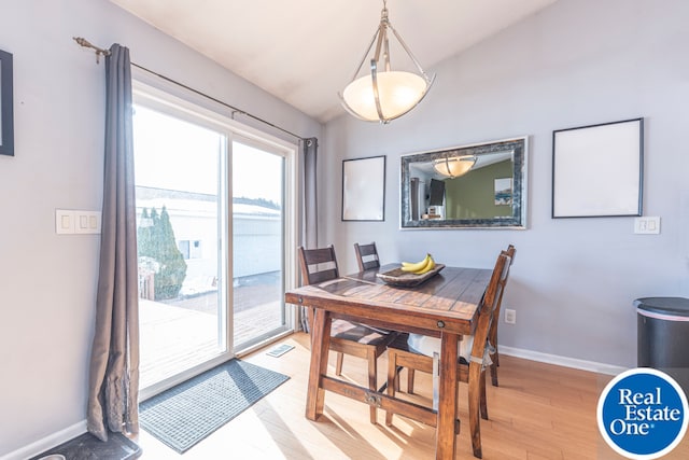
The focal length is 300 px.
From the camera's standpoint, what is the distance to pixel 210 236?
239 centimetres

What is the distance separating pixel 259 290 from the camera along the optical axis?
293 centimetres

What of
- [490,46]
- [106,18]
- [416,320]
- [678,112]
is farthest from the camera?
[490,46]

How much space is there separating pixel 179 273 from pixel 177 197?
0.56m

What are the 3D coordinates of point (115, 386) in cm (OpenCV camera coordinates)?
(-124, 84, 160)

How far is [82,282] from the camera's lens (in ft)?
5.20

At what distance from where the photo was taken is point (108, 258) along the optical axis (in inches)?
61.8

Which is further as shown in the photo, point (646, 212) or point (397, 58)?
point (397, 58)

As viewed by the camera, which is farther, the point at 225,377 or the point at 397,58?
the point at 397,58

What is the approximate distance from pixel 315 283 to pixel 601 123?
98.1 inches

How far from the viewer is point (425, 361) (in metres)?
1.49

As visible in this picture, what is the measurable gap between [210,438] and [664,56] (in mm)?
3872

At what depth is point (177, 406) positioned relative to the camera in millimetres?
1849

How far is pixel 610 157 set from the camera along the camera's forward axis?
7.38 ft

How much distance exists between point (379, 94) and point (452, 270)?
1593 mm

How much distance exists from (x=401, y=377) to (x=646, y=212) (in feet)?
7.11

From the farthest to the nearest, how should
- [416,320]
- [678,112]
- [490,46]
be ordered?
[490,46], [678,112], [416,320]

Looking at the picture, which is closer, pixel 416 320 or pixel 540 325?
pixel 416 320

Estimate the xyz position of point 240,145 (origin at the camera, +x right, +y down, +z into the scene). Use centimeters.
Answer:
(-92, -75, 263)

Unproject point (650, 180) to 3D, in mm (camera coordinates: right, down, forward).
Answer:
(2225, -360, 2148)

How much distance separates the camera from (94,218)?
5.32 feet

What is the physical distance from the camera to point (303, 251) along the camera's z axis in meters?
1.98

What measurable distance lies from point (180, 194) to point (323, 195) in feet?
5.58
